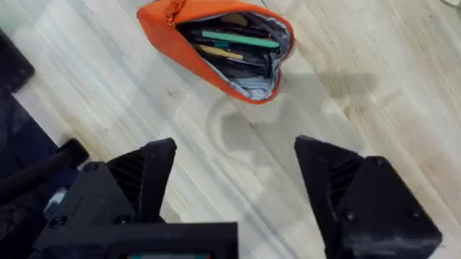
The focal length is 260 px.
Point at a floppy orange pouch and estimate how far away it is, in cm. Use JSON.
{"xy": [178, 21], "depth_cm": 33.3}
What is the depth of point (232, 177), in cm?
47.2
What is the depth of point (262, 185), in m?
0.469
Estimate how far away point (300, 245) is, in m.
0.487
